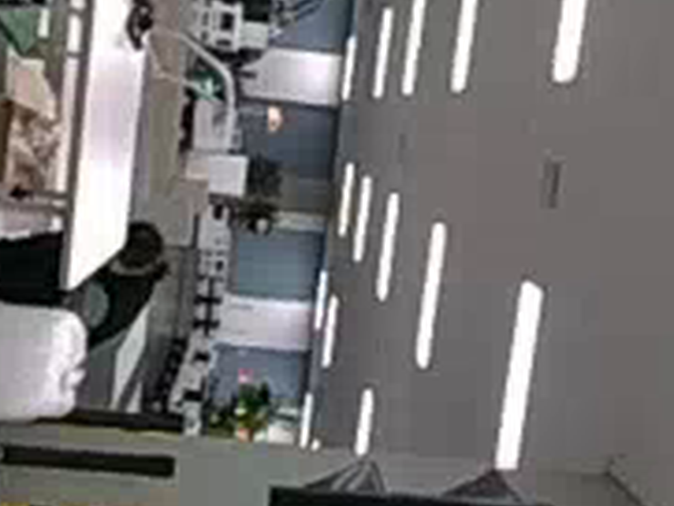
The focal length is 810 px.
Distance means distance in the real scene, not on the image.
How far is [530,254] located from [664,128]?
151.0 cm

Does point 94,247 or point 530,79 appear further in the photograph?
point 530,79

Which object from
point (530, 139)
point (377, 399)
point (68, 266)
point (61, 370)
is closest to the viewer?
point (68, 266)

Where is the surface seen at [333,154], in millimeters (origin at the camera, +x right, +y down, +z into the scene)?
(-61, -1373, 11067)

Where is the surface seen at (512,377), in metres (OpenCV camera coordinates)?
(0.997, 0.706, 4.735)

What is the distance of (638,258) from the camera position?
3496 millimetres

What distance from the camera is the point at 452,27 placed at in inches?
286.06

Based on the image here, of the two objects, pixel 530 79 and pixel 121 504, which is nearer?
pixel 121 504

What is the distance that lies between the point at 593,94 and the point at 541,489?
1994 mm

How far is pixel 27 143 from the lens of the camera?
9.900 ft

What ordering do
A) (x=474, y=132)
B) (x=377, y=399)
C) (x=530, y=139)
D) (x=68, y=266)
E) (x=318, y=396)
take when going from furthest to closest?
(x=318, y=396)
(x=377, y=399)
(x=474, y=132)
(x=530, y=139)
(x=68, y=266)

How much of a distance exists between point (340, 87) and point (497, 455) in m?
6.977

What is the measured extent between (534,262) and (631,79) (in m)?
1.336

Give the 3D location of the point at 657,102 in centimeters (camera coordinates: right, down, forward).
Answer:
(136.2, -64.8, 345.0)

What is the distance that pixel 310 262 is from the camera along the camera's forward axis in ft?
36.751

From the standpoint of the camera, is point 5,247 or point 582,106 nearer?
point 5,247

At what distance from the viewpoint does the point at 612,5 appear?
398.8cm

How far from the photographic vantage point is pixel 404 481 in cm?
317.8

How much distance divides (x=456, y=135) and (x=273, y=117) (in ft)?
14.472

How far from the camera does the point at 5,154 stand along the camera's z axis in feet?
9.173

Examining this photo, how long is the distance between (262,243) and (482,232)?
583.6 centimetres

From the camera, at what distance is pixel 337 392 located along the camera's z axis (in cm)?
1062.4

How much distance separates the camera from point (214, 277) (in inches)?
439.43
